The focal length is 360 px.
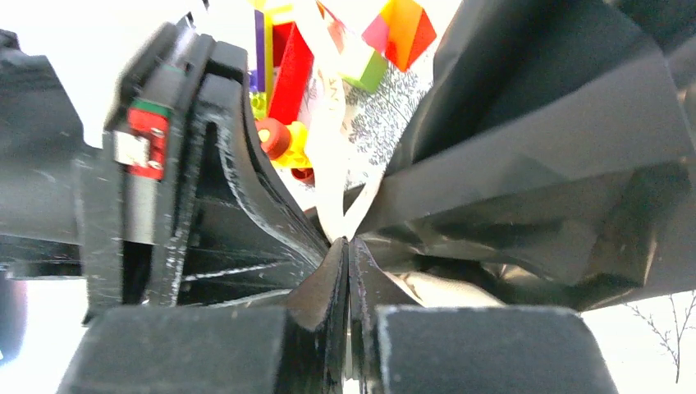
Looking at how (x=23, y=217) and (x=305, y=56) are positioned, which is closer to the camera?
(x=23, y=217)

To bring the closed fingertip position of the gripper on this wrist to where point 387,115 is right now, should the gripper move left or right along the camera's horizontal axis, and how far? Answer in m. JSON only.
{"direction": "right", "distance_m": 0.028}

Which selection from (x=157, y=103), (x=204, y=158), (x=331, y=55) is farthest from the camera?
(x=331, y=55)

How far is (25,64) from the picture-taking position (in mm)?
101

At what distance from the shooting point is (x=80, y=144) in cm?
10.0

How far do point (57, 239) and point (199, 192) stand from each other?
0.144 feet

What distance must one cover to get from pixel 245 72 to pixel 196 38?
0.063 ft

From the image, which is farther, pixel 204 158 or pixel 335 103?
pixel 335 103

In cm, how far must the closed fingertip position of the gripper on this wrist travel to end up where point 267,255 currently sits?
3.6

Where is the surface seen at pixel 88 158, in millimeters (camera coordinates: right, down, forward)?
(-65, -11, 87)

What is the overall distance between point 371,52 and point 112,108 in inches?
7.79

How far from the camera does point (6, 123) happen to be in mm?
95

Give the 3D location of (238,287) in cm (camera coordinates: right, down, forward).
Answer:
(-5.0, 3.8, 15.7)

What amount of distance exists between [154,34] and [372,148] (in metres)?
0.18

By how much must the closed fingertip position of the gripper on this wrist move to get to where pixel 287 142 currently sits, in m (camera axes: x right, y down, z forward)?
(-0.042, -0.057, 0.088)

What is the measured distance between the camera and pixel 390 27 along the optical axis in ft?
0.84

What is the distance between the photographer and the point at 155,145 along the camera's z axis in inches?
3.48

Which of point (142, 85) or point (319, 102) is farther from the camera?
point (319, 102)

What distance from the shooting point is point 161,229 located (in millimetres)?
105

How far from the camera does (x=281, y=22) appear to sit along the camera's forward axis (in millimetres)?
290

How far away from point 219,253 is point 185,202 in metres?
0.04

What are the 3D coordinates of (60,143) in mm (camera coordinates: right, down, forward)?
(-82, -16, 98)

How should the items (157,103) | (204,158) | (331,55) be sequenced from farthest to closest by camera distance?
(331,55) → (204,158) → (157,103)

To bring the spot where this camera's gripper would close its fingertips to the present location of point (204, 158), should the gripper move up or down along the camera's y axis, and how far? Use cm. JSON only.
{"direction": "up", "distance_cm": 3.1}

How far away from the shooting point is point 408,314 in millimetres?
33

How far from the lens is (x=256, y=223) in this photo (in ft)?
0.42

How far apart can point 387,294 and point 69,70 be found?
0.307ft
